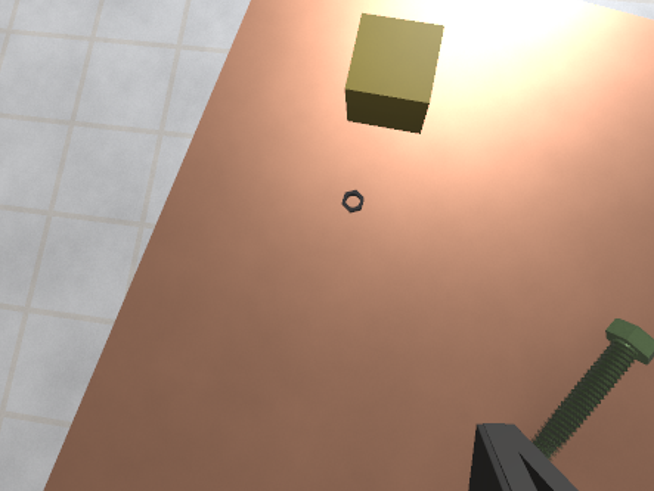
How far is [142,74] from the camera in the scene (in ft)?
0.90

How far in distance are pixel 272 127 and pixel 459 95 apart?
0.10m

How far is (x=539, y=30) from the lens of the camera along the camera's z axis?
0.848ft

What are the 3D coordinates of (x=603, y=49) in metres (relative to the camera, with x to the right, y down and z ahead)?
(0.139, -0.099, 0.255)

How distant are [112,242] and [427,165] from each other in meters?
0.16

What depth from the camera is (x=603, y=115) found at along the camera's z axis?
0.25 meters

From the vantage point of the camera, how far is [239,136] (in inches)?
10.30

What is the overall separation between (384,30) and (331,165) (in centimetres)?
6.8

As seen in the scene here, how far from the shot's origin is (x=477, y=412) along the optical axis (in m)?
0.23

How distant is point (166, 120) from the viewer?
0.27 metres

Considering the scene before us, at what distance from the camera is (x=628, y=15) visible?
0.841ft

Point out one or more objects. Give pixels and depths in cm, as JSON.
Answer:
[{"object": "bolt", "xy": [597, 384], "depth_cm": 22.1}, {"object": "block", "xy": [391, 72], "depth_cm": 22.1}, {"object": "nut", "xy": [353, 193], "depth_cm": 24.9}]

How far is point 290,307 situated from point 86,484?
4.80 inches

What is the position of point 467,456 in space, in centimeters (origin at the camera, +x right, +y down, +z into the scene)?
(6.2, 9.3, 23.3)

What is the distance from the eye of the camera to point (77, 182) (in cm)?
26.7
